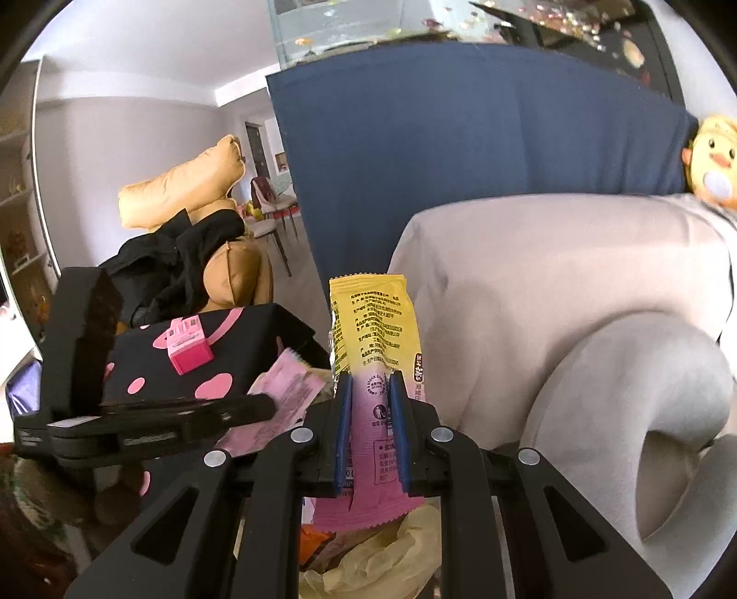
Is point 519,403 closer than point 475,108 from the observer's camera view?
Yes

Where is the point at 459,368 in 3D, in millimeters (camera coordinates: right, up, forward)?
(69, -45, 207)

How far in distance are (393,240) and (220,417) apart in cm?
36.0

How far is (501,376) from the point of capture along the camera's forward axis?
0.198 m

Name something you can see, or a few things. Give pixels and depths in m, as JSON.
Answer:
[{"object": "pink wrapper", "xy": [286, 392], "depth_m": 0.196}, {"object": "bag", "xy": [392, 553], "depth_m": 0.140}]

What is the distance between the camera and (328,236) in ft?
1.423

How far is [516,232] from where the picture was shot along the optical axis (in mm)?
202

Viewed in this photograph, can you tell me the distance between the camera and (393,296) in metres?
0.151

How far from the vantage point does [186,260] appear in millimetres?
599

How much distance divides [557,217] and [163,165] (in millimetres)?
3652

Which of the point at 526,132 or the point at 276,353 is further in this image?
the point at 276,353

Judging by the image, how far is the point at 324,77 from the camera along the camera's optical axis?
0.999ft

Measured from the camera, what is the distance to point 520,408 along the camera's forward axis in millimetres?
202

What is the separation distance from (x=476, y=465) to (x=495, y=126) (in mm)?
444

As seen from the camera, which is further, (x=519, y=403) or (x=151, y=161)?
(x=151, y=161)

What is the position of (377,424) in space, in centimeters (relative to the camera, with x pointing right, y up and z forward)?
(0.4, -4.6, 10.9)

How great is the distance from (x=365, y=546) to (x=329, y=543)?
3.4 centimetres

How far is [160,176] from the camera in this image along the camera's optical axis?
3.027 ft
